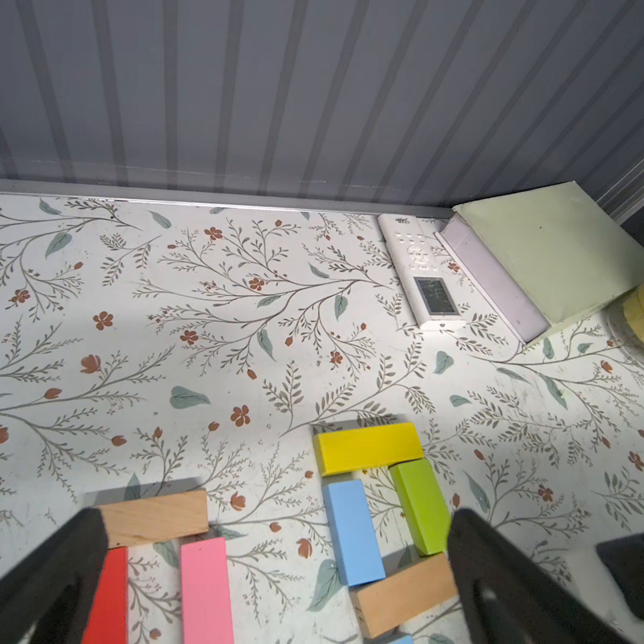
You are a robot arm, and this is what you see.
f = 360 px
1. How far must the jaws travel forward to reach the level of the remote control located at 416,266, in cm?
33.6 cm.
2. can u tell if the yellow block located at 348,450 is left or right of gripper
Right.
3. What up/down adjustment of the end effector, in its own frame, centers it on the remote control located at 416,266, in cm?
4.9 cm down.
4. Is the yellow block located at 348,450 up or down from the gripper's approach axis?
Down.
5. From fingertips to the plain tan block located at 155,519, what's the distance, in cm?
17.4 cm.
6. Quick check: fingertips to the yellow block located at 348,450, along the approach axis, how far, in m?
0.151 m.
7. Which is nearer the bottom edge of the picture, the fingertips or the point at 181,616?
The point at 181,616.
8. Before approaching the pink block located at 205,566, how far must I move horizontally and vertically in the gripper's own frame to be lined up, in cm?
4.3 cm left, then 14.3 cm down.
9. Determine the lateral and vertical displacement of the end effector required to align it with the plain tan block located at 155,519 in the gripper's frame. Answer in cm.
7.7 cm left, then 12.5 cm down.
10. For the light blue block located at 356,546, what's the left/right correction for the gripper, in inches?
2.2 in right.
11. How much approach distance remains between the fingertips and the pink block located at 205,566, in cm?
7.4 cm.
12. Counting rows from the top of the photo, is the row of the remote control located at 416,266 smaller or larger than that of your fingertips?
Smaller.
